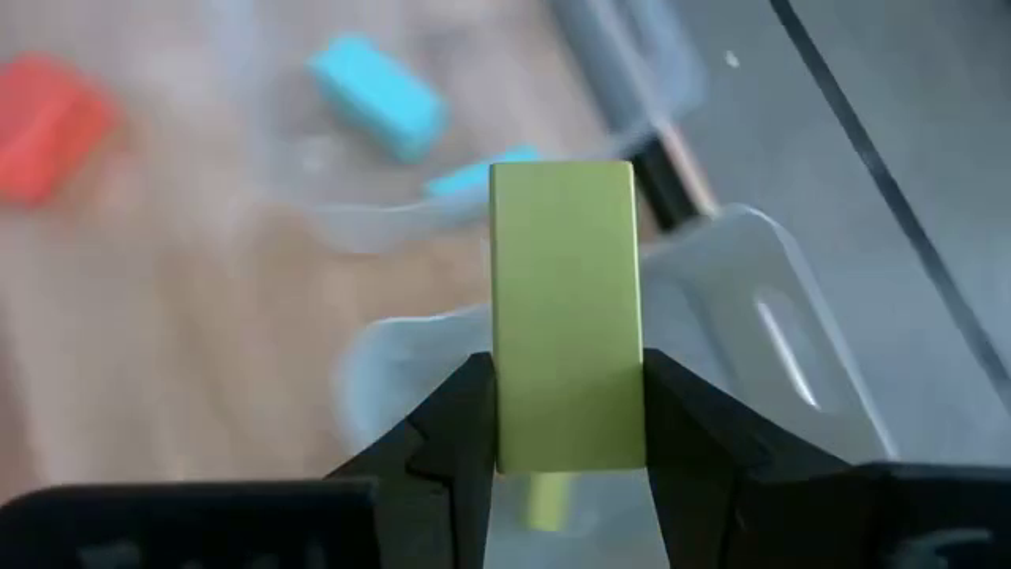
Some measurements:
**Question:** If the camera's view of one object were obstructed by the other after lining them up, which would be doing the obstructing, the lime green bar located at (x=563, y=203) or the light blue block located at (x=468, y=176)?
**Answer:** the lime green bar

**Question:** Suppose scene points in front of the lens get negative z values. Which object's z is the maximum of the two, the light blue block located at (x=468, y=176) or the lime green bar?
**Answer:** the lime green bar

